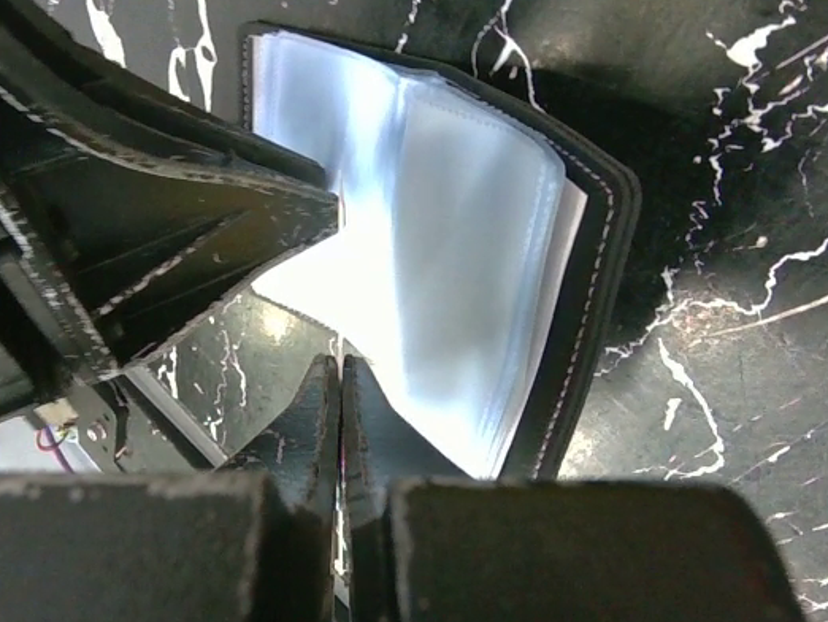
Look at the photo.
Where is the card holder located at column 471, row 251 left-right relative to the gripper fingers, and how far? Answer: 0.031 m to the right
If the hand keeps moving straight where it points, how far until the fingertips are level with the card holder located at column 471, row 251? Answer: About 0.023 m
